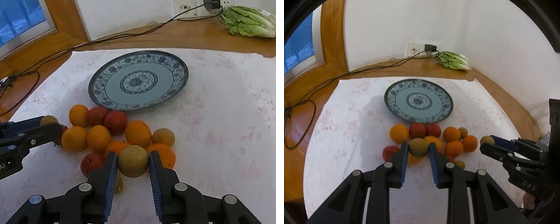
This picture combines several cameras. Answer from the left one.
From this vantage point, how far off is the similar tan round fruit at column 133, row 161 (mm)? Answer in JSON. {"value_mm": 109}
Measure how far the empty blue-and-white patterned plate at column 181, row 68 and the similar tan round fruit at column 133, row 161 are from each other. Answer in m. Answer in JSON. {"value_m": 0.214}
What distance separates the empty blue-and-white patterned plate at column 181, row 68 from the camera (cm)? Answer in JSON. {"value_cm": 27.5}
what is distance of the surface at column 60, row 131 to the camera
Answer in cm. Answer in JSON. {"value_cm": 16.1}
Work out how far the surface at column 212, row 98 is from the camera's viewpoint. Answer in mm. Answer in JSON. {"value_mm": 231}
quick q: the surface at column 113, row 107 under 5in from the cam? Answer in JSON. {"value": false}
